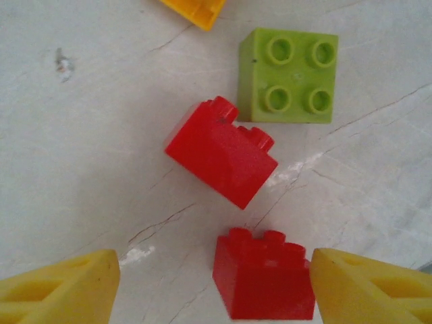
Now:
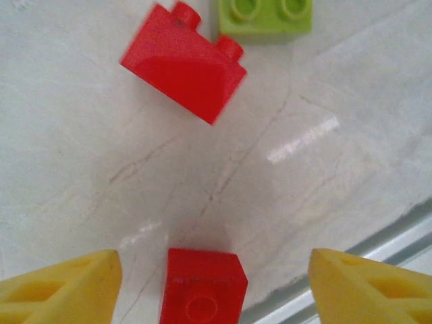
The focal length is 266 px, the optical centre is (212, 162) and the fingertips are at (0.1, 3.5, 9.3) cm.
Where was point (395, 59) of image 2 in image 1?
[396, 141]
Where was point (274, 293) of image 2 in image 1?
out of view
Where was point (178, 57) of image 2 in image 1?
[218, 150]
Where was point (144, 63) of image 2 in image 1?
[186, 153]
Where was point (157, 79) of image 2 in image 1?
[197, 168]
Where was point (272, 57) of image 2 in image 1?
[289, 134]
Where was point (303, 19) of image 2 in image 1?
[325, 114]
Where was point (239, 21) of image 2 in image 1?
[270, 113]
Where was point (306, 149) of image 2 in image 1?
[315, 218]
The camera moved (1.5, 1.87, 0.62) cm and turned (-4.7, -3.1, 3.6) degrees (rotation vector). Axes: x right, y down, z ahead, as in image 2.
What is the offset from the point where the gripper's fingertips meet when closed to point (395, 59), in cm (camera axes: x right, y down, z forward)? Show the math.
Match in image 1: (396, 141)
Lens distortion: small
Without the rotation = (396, 141) rotated by (4.7, 3.1, -3.6) degrees = (418, 105)
Parallax in y = 105 - 59 = 46 px
Pixels from centre = 105 - 162 = -57 px
Depth = (focal length * move down - pixels from centre * move ahead) / parallax = (266 * 1.87 - (-57) * 0.62) / 46 = (497.42 - (-35.34)) / 46 = 532.76 / 46 = 11.6 cm
Right of the camera: about 8.1 cm
Down from the camera: about -4.6 cm
From the fingertips = (right, down, depth) - fingertips = (8.1, -4.6, 11.6) - (0.1, 3.5, 9.3) = (8.0, -8.1, 2.3) cm
Between the fingers? no
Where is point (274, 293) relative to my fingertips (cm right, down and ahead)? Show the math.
Match in image 1: out of view, so can't triangulate
Estimated depth: about 13.5 cm
Right of the camera = (x - centre x) * depth / focal length = (274 - 212) * 13.5 / 266 = 3.1 cm
Down from the camera = (y - centre y) * depth / focal length = (293 - 162) * 13.5 / 266 = 6.6 cm
From the fingertips = (right, down, depth) - fingertips = (3.1, 6.6, 13.5) - (0.1, 3.5, 9.3) = (3.0, 3.1, 4.2) cm
Between the fingers? no
